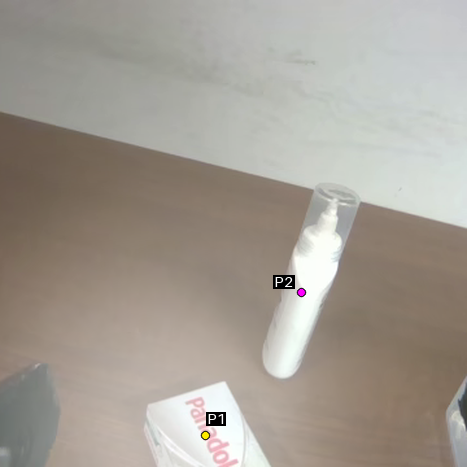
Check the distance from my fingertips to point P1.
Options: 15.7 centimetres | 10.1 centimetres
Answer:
15.7 centimetres
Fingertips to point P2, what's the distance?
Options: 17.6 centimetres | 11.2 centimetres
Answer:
17.6 centimetres
